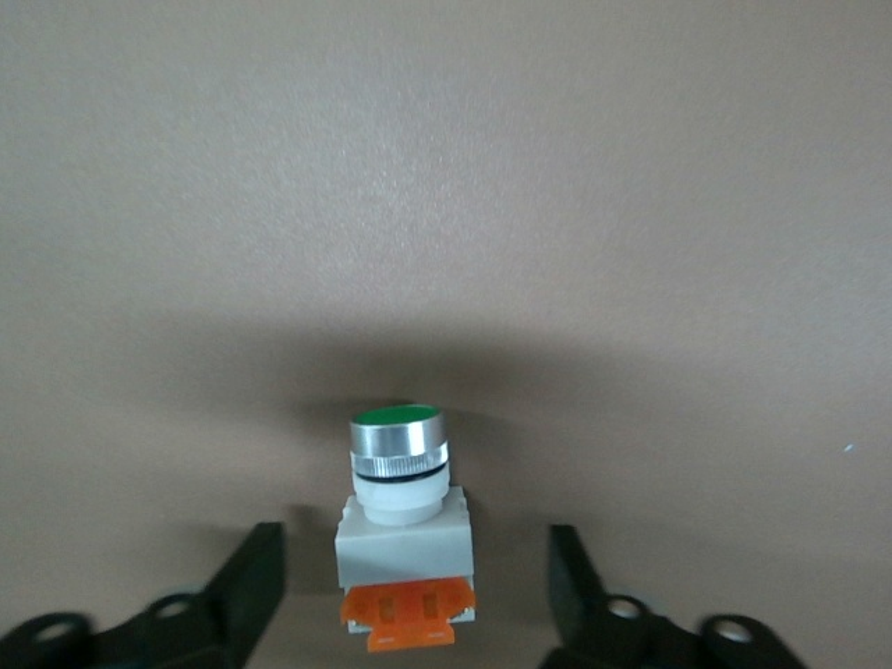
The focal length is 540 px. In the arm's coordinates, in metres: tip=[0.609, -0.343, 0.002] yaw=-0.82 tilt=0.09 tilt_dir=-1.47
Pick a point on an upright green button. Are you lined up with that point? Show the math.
Upright green button: at (402, 521)
Going straight down, the gripper lands at: (416, 544)
Offset right in the picture ≈ -0.004 m
Offset up in the picture ≈ 0.016 m
Picture right, in the arm's axes = (cos(yaw), sin(yaw)) = (cos(-0.82), sin(-0.82)) = (0.682, -0.731)
Picture up, in the arm's axes = (-sin(yaw), cos(yaw)) = (0.731, 0.682)
Move = offset right × picture right + offset up × picture up = -0.004 × (0.682, -0.731) + 0.016 × (0.731, 0.682) = (0.009, 0.014) m
New position = tip + move = (0.609, -0.343) + (0.009, 0.014) = (0.618, -0.329) m
Length of the move = √(0.009² + 0.014²) = 0.017 m
Lined up (within 0.02 m)? 0.017 < 0.02, so yes
